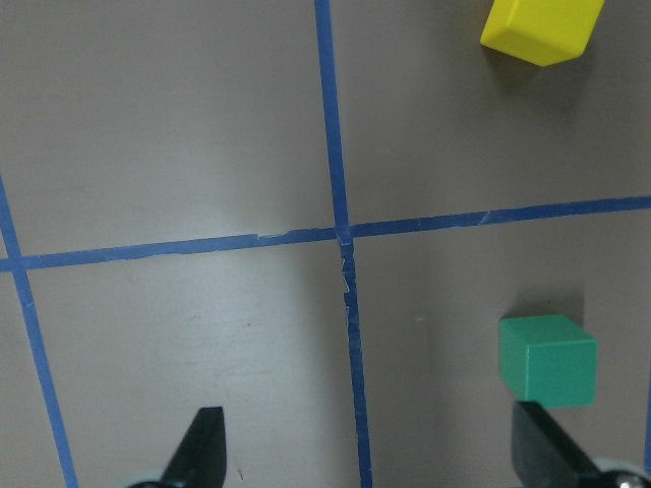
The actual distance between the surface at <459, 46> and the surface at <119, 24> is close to 8.9 in.
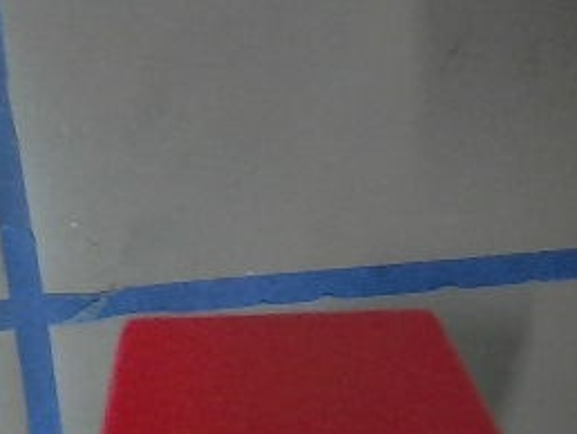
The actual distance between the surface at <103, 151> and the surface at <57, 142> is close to 0.5 in.
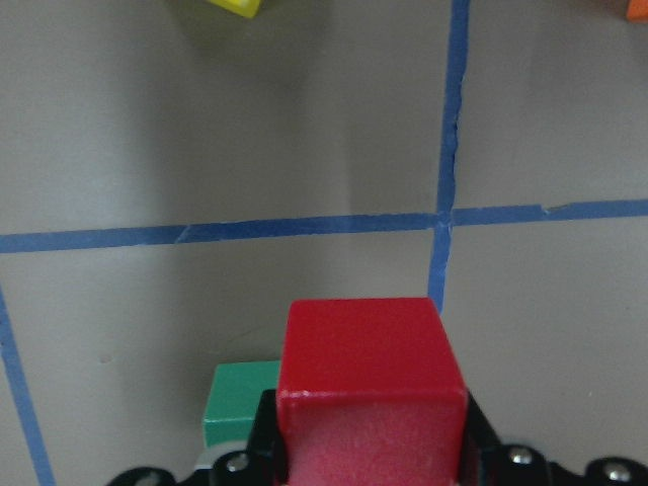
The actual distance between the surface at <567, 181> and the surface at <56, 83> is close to 10.3 in.
